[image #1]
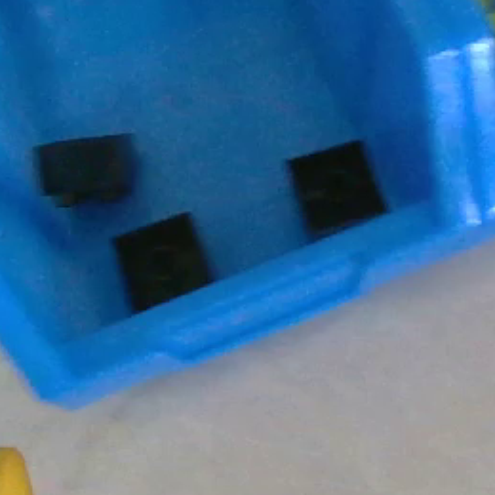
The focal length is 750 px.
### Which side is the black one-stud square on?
right

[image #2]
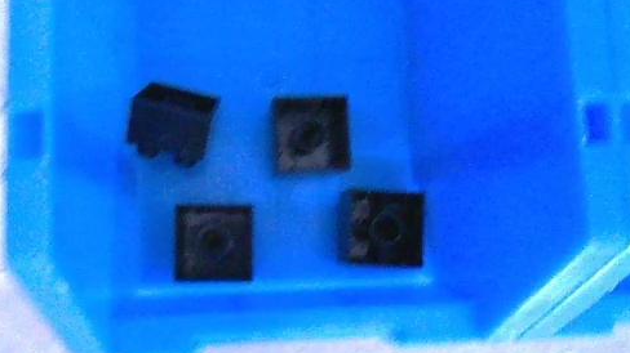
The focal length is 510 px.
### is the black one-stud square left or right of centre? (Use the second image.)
left

